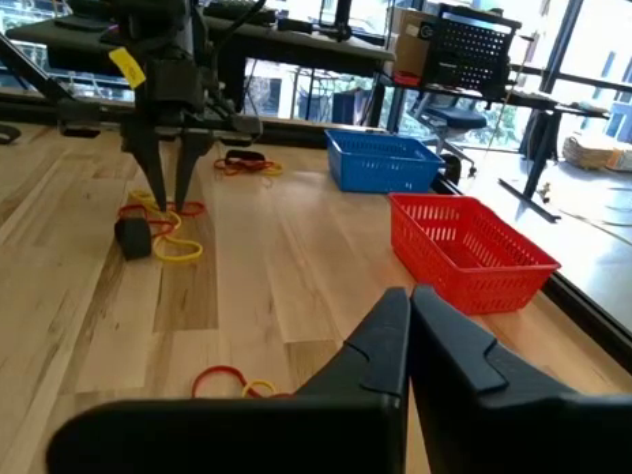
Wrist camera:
> Does the red basket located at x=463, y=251 lie on the left-hand or right-hand side of the gripper?
right
> how far in front of the tool tip is the red basket, along the approach
In cm, please. Round it. Don't use digits.
thirty-seven centimetres
